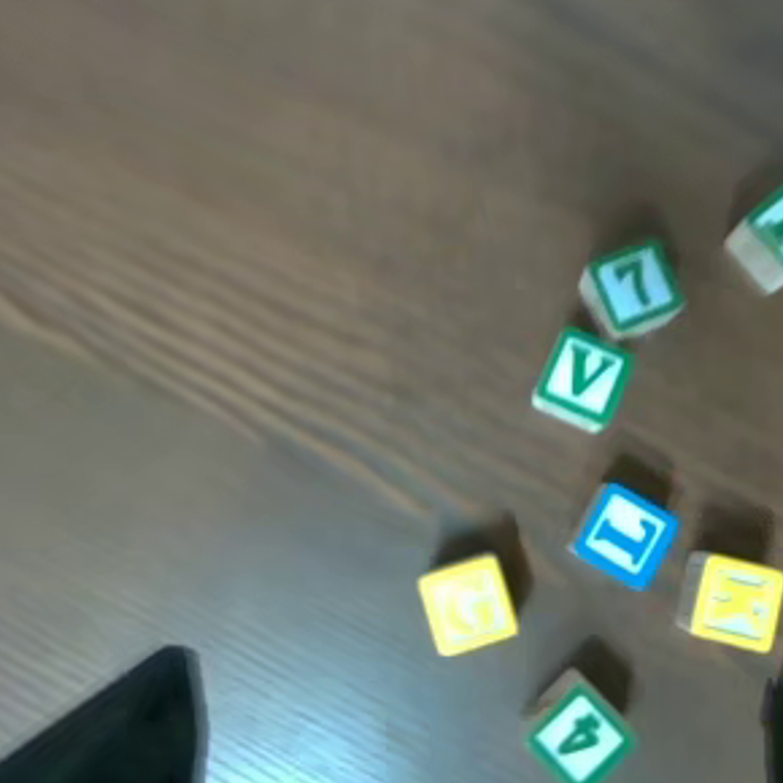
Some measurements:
Input: Which side of the yellow cube near x=463, y=589, left or right in the camera view, faces away from the blue cube near x=625, y=535?
[1] left
[2] right
Output: 1
Input: Suppose the yellow cube near x=463, y=589 and the blue cube near x=625, y=535 swapped spots. In the image, which side of the yellow cube near x=463, y=589 would the blue cube near x=625, y=535 then be on: right or left?
[1] left
[2] right
Output: 1
